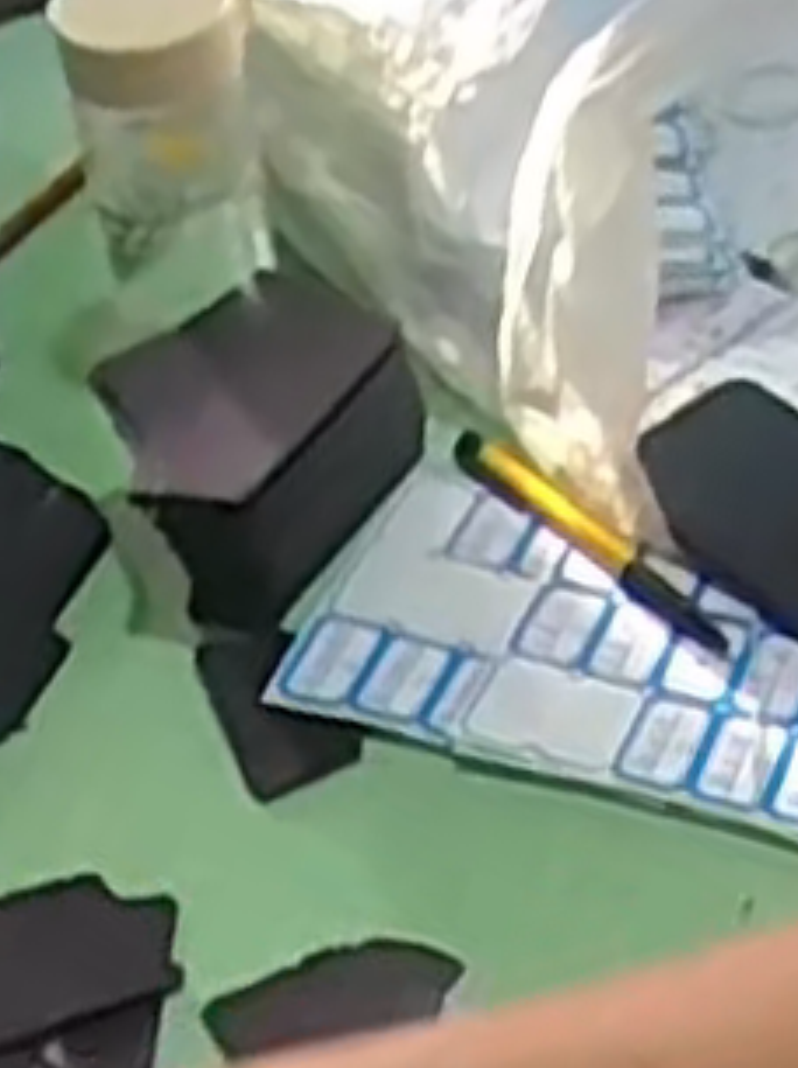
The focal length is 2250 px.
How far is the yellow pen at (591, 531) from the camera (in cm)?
74.5
